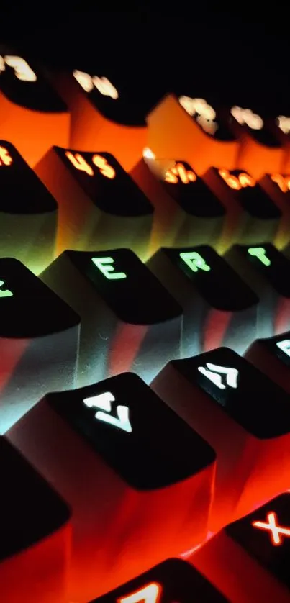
Query: Give me a length estimate for the backlit keyboard key near [117, 312]. Round it. Say it as you would aloud.
Result: Two centimetres
Query: Give the depth of the backlit keyboard key near [117, 312] relative to the camera. Round it. Say it as you would aloud.
Result: Eleven centimetres
